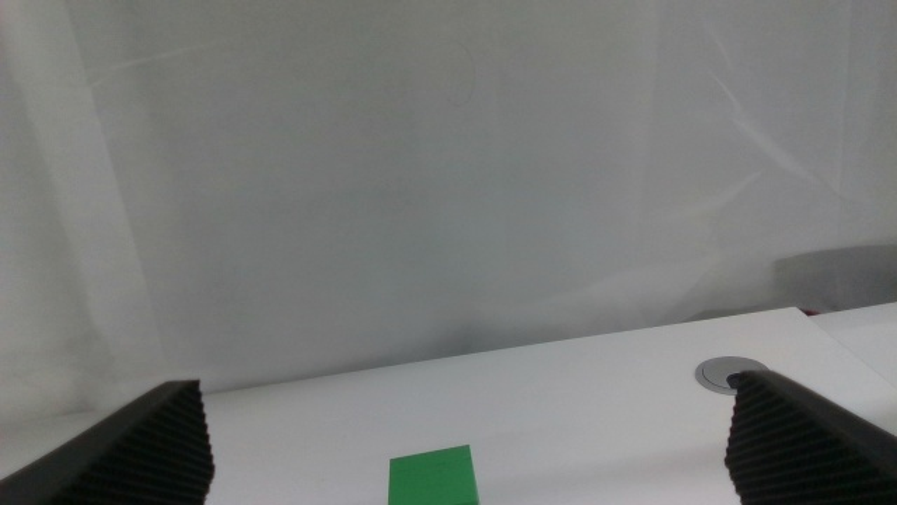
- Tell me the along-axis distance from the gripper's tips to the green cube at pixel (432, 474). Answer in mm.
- Estimated 212 mm.
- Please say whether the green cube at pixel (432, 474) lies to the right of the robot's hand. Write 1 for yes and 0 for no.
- 0
